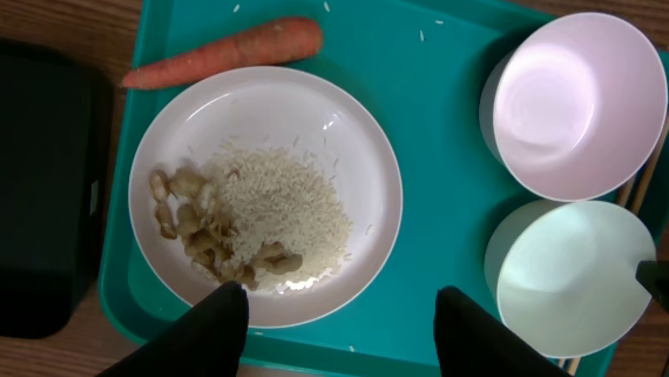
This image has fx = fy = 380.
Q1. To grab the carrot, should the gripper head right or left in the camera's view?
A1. Left.

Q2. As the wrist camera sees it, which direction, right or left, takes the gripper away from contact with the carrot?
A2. Right.

